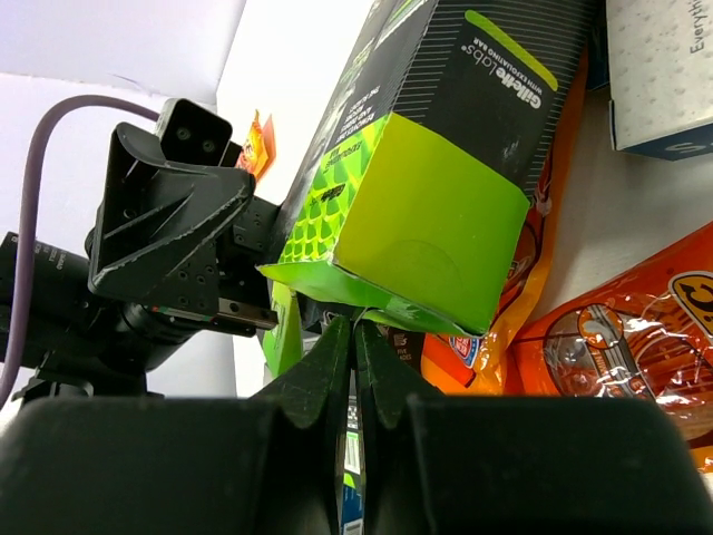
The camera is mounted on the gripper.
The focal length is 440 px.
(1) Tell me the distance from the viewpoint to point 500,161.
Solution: Around 12.5 centimetres.
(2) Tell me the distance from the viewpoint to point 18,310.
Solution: Around 22.4 centimetres.
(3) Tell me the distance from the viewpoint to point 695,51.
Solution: Around 11.8 centimetres.
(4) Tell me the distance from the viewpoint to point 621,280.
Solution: Around 15.9 centimetres.
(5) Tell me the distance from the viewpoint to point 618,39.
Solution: Around 13.6 centimetres.
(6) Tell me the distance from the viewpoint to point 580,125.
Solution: Around 18.1 centimetres.
